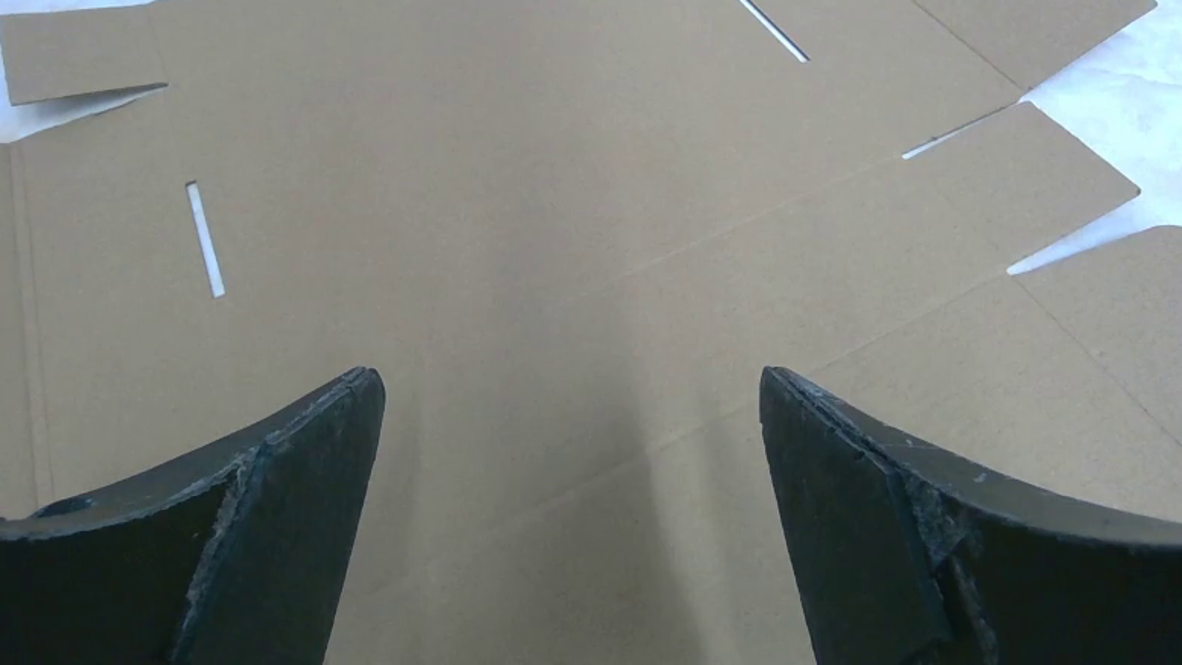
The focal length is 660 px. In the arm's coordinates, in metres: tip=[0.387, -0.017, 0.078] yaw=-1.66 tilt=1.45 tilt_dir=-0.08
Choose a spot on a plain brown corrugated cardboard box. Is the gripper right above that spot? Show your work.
Plain brown corrugated cardboard box: at (568, 209)
Going straight down, the gripper lands at: (580, 472)
Offset right in the image ≈ -0.004 m
Offset up in the image ≈ 0.101 m
Image right, in the arm's axes = (cos(yaw), sin(yaw)) = (cos(-1.66), sin(-1.66)) = (-0.089, -0.996)
Image up, in the arm's axes = (-sin(yaw), cos(yaw)) = (0.996, -0.089)
Move = offset right × image right + offset up × image up = -0.004 × (-0.089, -0.996) + 0.101 × (0.996, -0.089) = (0.101, -0.005) m
Target = tip + move = (0.387, -0.017) + (0.101, -0.005) = (0.488, -0.022) m
Length of the move = √(0.101² + (-0.005)²) = 0.101 m
Lined up (within 0.02 m)? 0.101 ≥ 0.02, so no
